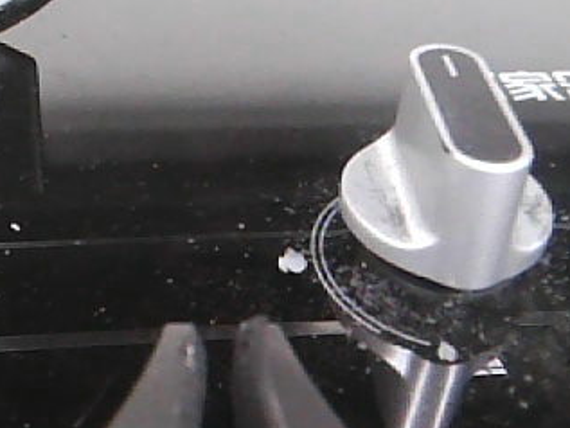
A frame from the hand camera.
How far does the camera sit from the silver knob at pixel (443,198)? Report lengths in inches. I'd say 6.5 in.
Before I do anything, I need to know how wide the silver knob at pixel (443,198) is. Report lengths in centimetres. 3.9 cm wide.
